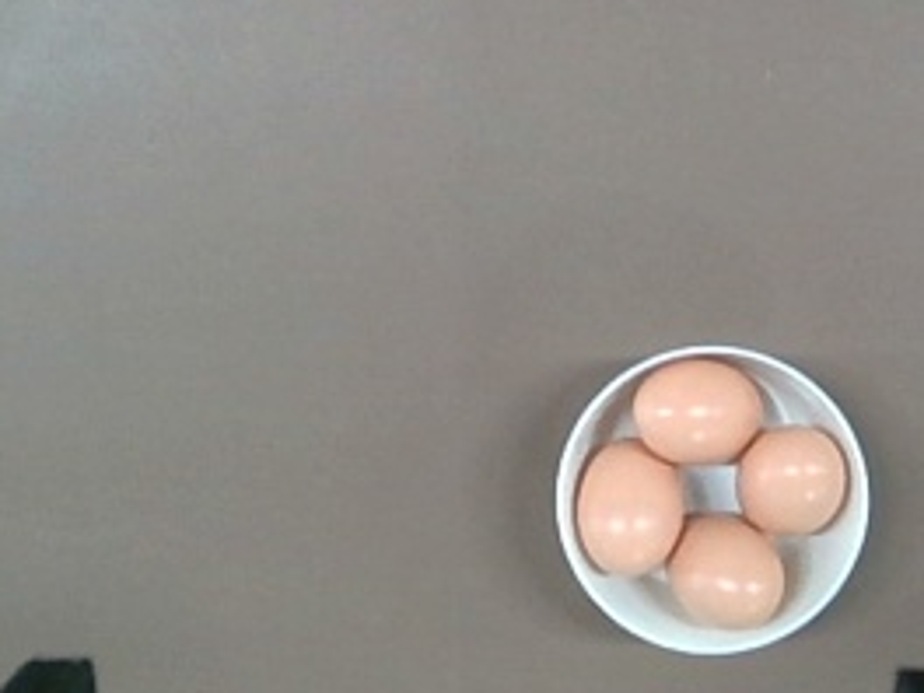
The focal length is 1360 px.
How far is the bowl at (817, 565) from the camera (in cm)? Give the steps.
Actual size ≈ 12.1 cm
Edge pixels: (558, 500), (869, 500)
Size in pixels = 869 - 558 = 311 px
Distance = focal length × actual size / size in pixels = 1360 × 12.1 / 311 = 52.9 cm
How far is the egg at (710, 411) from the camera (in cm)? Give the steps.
Actual size ≈ 4.9 cm
Edge pixels: (635, 411), (761, 411)
Size in pixels = 761 - 635 = 126 px
Distance = focal length × actual size / size in pixels = 1360 × 4.9 / 126 = 52.9 cm
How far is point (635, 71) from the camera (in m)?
0.562
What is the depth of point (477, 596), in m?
0.571
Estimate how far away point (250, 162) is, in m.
0.567
